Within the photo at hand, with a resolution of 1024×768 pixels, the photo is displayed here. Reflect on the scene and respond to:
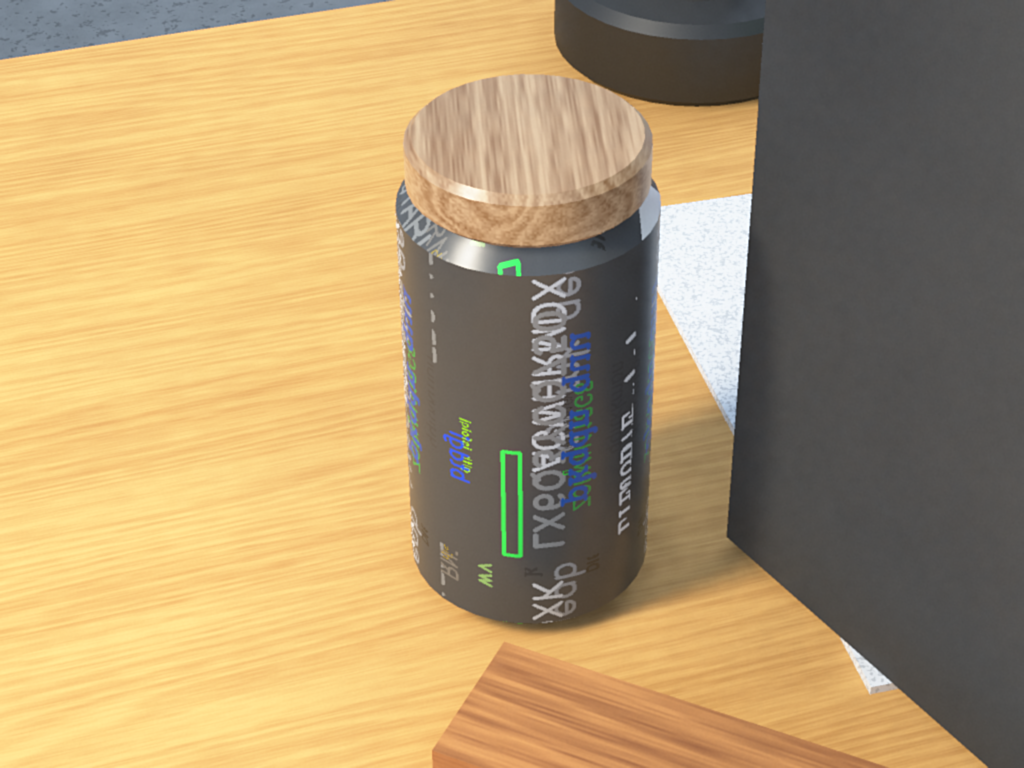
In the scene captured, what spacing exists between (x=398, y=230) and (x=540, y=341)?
46 millimetres

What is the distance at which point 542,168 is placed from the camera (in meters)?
0.50

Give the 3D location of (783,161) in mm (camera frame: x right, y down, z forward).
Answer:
(67, -55, 511)

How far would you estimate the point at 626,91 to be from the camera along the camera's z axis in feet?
2.62

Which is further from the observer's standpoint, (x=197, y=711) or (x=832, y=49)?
(x=197, y=711)

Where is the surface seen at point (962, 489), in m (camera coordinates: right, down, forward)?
(0.108, 0.025, 0.497)

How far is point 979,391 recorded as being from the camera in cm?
47.9

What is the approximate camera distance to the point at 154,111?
2.622ft

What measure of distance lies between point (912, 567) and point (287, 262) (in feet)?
0.91

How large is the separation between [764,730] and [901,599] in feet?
0.18

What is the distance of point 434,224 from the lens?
50.7cm

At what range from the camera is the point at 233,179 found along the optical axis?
2.493ft

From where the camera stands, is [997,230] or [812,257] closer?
[997,230]

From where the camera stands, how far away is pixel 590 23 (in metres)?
0.79

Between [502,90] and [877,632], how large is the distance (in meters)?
0.17

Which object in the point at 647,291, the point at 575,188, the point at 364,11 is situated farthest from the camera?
the point at 364,11

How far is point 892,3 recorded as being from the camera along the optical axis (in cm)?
45.7
